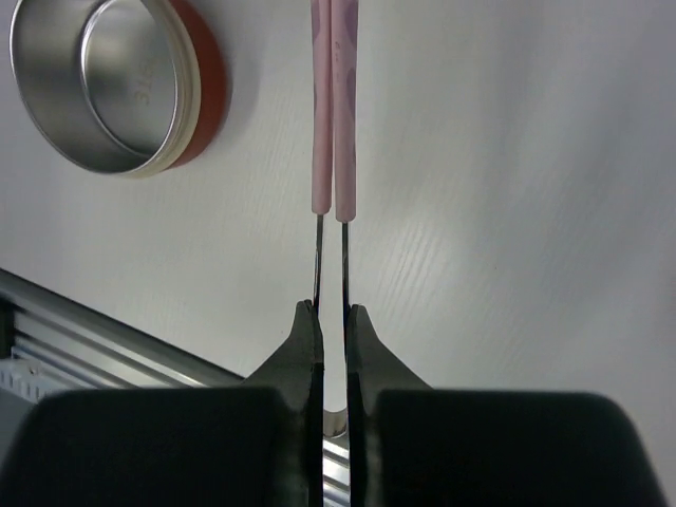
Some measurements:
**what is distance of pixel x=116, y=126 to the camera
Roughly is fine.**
28 cm

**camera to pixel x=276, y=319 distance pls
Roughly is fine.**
32 cm

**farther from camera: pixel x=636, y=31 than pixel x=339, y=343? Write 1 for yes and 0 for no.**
1

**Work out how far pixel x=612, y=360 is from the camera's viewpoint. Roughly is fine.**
27 cm

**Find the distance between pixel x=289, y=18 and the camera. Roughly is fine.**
24 cm

